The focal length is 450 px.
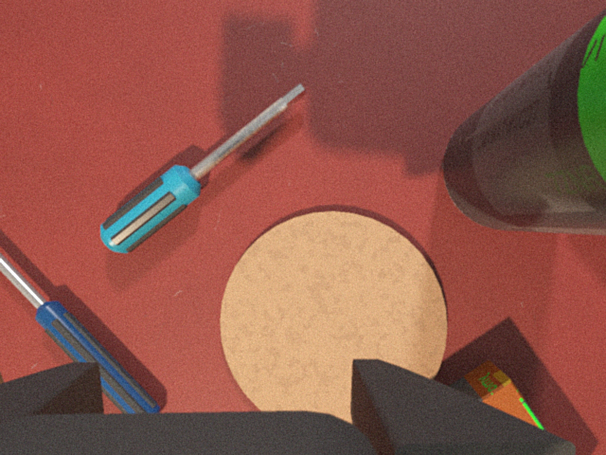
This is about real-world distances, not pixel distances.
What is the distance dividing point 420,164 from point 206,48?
10.8 cm

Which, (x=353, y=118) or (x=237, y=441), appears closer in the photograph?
(x=237, y=441)

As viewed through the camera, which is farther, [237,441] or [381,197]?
[381,197]

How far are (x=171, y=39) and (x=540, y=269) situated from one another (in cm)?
19.1

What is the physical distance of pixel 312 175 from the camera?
19.8 centimetres

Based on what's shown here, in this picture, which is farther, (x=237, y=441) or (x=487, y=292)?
(x=487, y=292)

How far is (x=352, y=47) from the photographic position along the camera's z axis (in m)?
0.20

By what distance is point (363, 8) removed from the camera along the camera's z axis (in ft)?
0.64

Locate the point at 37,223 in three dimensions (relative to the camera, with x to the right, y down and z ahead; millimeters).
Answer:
(-123, -2, 207)

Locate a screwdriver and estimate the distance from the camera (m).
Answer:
(180, 186), 0.185 m

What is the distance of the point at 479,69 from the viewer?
19.2 centimetres

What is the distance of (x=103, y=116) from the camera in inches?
8.05

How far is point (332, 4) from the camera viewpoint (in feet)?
0.65

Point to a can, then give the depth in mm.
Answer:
(539, 145), 101 mm

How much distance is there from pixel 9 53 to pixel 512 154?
22.0 cm

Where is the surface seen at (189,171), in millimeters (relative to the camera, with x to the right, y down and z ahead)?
(-48, -24, 191)

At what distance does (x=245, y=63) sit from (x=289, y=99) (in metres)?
0.03

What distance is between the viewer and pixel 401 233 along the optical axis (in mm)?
195

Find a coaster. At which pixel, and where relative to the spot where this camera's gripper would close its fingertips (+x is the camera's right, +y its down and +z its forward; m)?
(328, 311), offset (0.030, -0.004, 0.083)

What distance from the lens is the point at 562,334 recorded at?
0.626ft
